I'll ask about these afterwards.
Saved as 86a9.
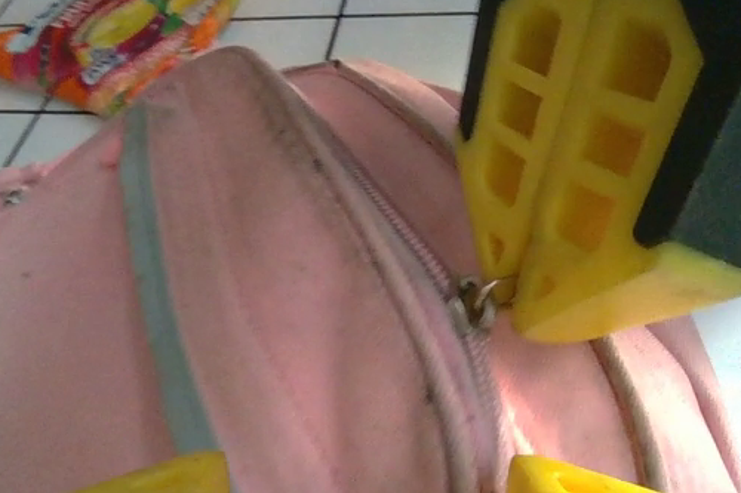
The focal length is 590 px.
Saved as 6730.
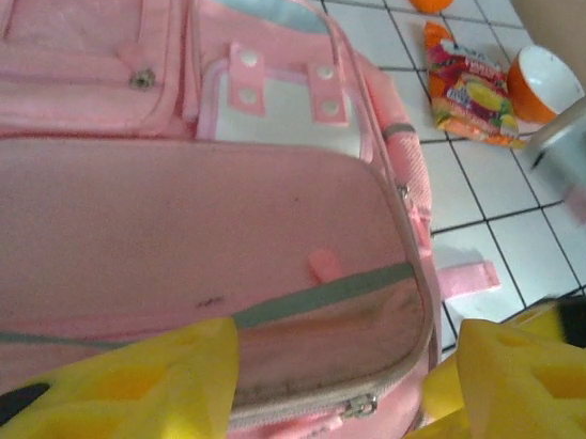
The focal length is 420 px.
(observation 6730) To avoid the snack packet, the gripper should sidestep left.
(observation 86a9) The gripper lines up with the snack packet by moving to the left.
